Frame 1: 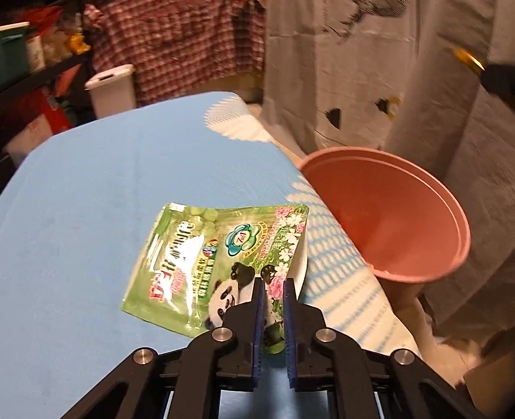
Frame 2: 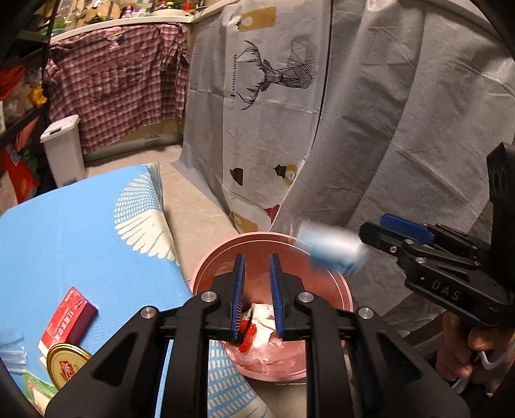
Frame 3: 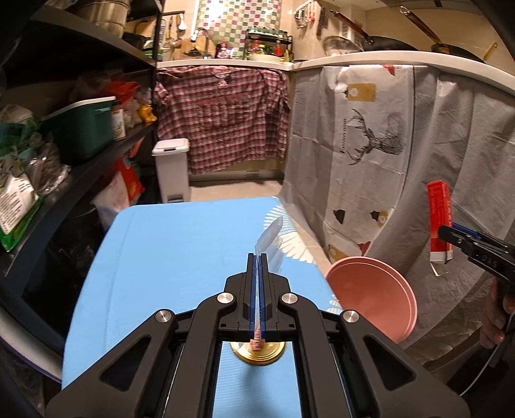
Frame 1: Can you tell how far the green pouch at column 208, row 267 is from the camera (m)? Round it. 0.16 m
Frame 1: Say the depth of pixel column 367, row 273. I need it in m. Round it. 0.17 m
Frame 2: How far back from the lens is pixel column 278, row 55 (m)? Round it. 0.32 m
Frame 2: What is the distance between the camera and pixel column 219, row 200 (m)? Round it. 0.79 m
